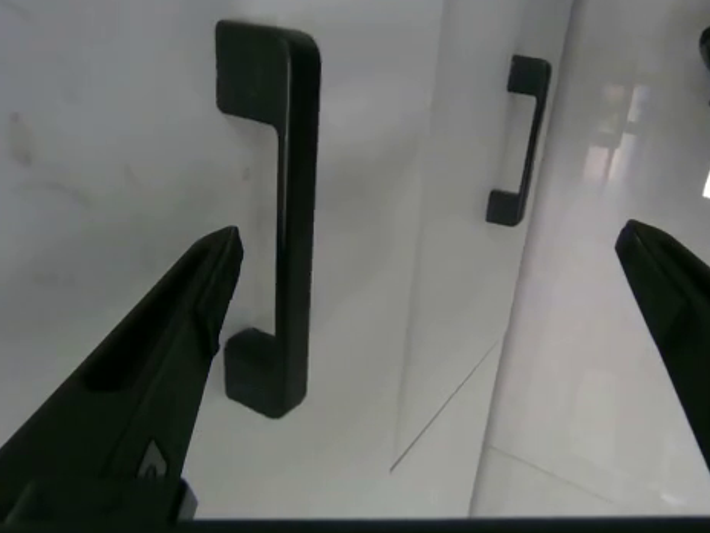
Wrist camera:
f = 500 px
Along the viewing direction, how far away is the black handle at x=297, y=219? I'd say 12.5 centimeters.
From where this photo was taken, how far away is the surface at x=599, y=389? It's roughly 48.9 centimeters from the lens.
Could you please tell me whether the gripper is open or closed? The gripper is open, with a wide gap between its two fingers.
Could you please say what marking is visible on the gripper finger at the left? A small, pale triangular mark
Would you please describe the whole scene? The camera looks at pale, smooth panels fitted with dark, bracket-shaped handles, one close by and another further back. Two dark gripper fingers reach in from the left and right edges. A shiny, light-coloured surface with bright reflections lies along the right side.
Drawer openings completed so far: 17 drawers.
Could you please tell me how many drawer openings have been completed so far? So far, 17 drawers have been opened.
